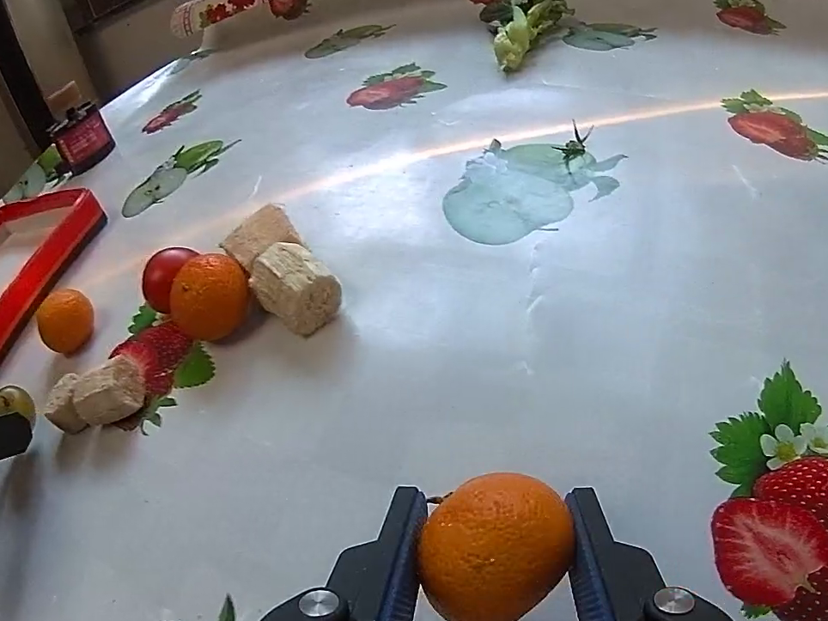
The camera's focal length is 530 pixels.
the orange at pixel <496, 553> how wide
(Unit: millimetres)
33 millimetres

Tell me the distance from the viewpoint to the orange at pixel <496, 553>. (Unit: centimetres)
9.1 centimetres

